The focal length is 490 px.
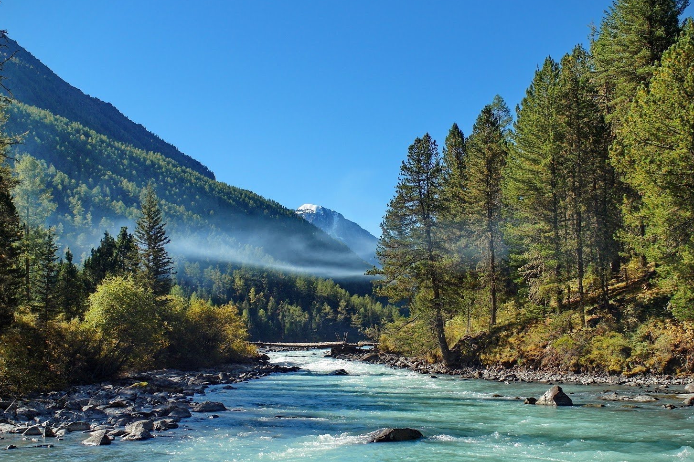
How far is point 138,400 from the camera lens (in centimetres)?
2387

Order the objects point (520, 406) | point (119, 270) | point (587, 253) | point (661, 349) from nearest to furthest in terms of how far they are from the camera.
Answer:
point (520, 406), point (661, 349), point (587, 253), point (119, 270)

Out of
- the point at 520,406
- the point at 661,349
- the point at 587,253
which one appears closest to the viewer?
the point at 520,406

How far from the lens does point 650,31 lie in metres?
34.2

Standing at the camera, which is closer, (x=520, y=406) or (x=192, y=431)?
(x=192, y=431)

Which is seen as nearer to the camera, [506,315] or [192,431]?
[192,431]

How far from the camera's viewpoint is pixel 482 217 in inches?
1739

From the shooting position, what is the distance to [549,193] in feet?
120

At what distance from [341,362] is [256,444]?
45867 mm

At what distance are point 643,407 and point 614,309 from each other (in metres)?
13.8

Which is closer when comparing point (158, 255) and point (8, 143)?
point (8, 143)

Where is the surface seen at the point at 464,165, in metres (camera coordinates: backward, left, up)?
(-56.74, -13.46, 7.53)

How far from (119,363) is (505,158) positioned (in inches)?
1407

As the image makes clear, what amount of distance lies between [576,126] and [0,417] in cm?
3675

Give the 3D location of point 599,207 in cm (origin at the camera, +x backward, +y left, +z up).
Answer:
(-3773, -1913, 179)

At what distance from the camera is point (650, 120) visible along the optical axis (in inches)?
944

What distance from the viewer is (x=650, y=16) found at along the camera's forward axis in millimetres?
34412

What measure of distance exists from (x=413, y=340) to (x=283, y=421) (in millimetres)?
22227

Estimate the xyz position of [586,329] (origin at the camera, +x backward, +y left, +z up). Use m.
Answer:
(-31.61, -15.19, -6.27)

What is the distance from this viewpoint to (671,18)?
34.6 metres

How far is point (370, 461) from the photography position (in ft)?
43.7

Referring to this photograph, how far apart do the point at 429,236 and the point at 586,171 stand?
493 inches

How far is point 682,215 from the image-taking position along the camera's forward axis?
23355 millimetres
